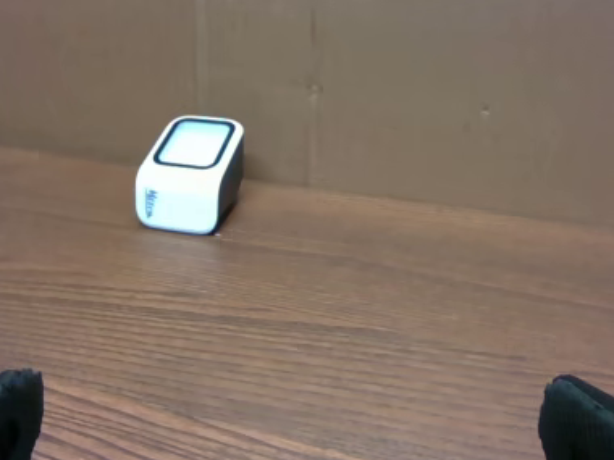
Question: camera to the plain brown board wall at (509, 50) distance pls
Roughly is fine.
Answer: I'd say 0.53 m.

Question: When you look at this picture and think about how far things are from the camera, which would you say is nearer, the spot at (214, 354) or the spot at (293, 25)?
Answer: That's the spot at (214, 354).

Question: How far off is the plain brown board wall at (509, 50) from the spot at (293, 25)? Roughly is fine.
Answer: Looks like 0.23 m.

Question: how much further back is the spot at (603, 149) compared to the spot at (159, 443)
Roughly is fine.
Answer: Approximately 0.24 m.

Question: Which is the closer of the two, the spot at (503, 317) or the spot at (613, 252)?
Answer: The spot at (503, 317).

